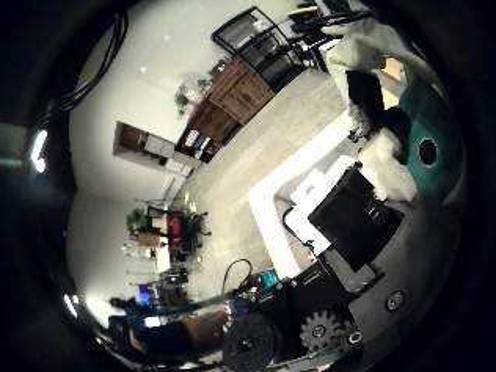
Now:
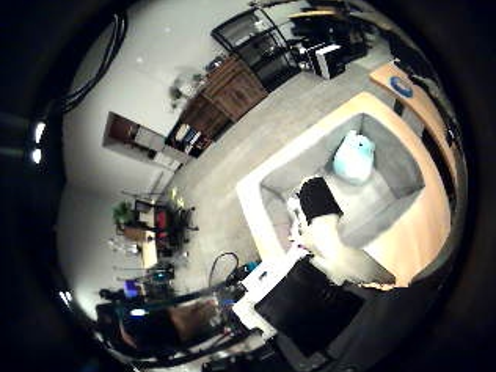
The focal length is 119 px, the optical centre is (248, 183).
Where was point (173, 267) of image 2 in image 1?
[186, 272]
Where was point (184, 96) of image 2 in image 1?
[191, 102]
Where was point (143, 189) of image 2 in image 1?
[155, 195]
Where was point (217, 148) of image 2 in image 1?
[227, 152]
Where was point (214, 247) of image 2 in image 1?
[227, 251]
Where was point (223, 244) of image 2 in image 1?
[236, 248]
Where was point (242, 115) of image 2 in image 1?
[250, 117]
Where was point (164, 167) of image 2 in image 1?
[175, 173]
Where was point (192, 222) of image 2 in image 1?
[205, 226]
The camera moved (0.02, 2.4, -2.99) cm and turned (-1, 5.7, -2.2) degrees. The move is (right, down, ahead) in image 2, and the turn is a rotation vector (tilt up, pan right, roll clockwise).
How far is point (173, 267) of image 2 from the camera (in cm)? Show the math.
In image 1: (186, 272)
Lens distortion: too large to triangulate
Depth by eye ≈ 209.7 cm
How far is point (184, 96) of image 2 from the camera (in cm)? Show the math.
In image 1: (191, 102)
Lens distortion: too large to triangulate
Depth by eye ≈ 152.5 cm
